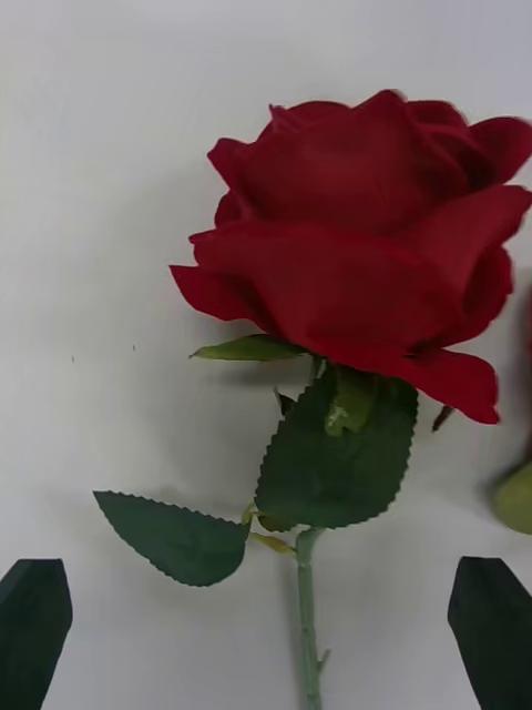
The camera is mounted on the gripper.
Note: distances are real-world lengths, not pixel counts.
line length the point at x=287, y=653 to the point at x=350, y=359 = 15 cm
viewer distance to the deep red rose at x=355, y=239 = 8 cm
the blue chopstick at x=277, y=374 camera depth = blue chopstick not found
